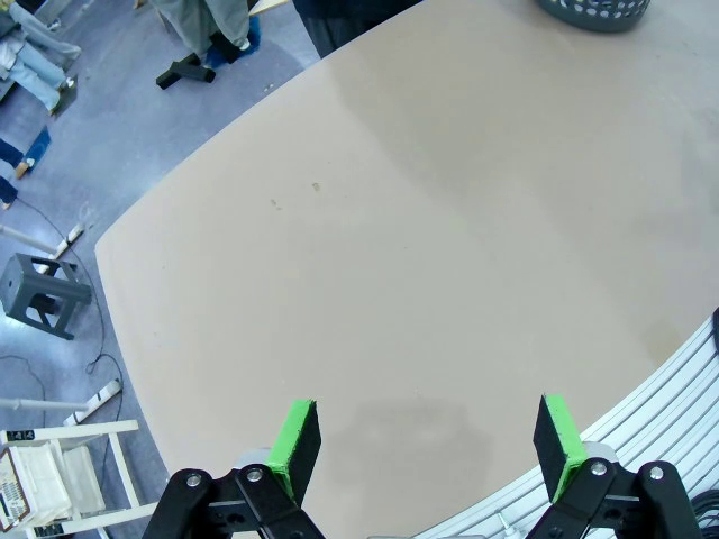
Q: Please identify which of the surface at [445, 243] and the surface at [39, 437] is nearest the camera.
A: The surface at [445, 243]
Q: How far from the camera would you say the surface at [194, 237] is?
A: 21 inches
Q: Of the two, the surface at [322, 175] and the surface at [227, 33], which is closest to the camera?
A: The surface at [322, 175]
